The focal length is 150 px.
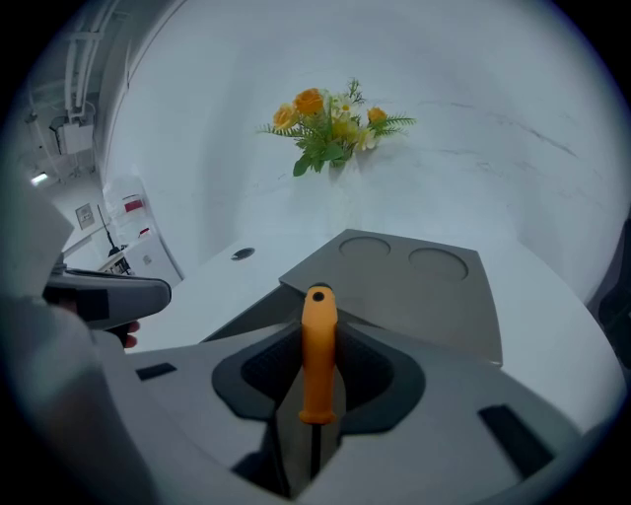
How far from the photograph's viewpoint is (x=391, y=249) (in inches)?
8.15

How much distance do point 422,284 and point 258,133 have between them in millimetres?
456

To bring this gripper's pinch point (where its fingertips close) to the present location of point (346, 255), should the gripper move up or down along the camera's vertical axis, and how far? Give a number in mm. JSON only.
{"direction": "up", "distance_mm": 47}

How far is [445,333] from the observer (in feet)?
0.285

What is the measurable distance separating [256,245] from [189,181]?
405mm

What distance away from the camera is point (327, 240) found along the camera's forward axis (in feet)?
1.232

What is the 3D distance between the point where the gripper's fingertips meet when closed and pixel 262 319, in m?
0.098

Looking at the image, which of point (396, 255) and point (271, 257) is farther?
point (271, 257)

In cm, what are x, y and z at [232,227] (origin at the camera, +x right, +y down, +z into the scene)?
(-31.2, -8.8, 48.9)

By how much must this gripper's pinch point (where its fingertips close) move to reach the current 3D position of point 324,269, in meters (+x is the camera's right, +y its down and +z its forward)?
(0.014, -0.030, 0.083)

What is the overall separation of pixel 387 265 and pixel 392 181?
219 mm

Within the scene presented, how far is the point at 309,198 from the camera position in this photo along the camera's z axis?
1.192 feet

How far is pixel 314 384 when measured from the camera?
0.089 meters

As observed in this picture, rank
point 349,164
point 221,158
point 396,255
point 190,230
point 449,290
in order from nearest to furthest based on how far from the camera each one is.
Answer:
point 449,290 < point 396,255 < point 349,164 < point 221,158 < point 190,230

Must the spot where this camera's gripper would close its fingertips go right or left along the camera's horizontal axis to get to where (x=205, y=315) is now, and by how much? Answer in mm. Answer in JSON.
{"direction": "left", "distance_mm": 189}

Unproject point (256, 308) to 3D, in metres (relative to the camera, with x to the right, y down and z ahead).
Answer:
(-0.075, 0.068, 0.166)

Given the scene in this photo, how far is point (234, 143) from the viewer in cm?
33.1

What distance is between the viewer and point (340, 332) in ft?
0.314

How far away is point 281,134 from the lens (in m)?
0.174

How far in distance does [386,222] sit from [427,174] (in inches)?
5.64

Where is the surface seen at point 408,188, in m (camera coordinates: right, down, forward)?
(0.198, -0.139, 0.287)

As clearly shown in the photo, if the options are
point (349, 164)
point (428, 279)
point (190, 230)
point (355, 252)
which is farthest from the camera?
point (190, 230)

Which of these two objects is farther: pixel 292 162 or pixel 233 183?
pixel 233 183

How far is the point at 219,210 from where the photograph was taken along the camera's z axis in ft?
1.530

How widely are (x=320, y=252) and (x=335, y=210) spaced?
11.2 cm

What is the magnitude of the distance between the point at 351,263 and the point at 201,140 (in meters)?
0.587
